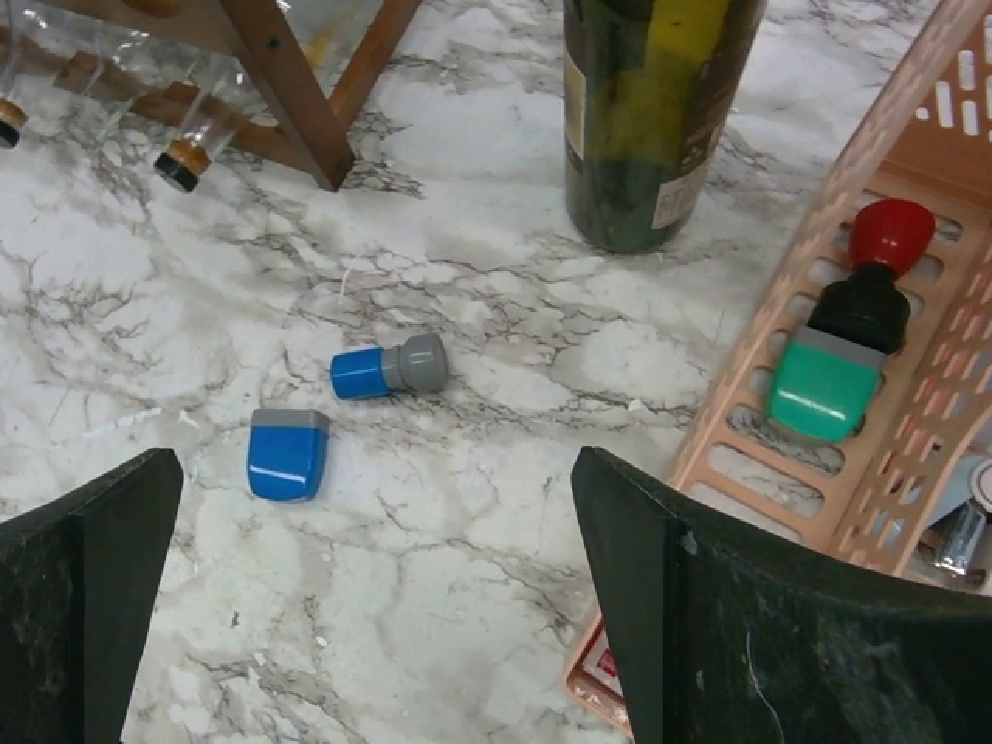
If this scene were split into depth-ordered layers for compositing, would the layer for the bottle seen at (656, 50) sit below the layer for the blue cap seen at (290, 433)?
no
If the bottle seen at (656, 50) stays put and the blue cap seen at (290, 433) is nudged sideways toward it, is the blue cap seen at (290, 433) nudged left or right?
right
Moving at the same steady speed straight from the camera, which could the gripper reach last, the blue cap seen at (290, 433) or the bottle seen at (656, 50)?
the blue cap
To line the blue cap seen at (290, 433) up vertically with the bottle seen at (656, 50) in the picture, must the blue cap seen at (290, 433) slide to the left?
no
